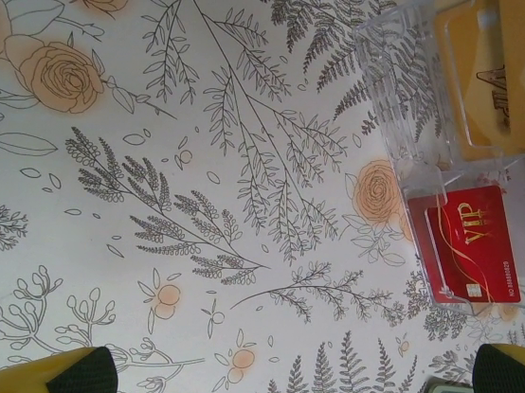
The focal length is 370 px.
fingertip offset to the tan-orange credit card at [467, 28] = right by 91 mm / up by 82 mm / forward by 146 mm
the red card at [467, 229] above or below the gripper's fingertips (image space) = above
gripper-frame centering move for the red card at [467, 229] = right by 112 mm / down by 30 mm
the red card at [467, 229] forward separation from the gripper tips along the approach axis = 138 mm
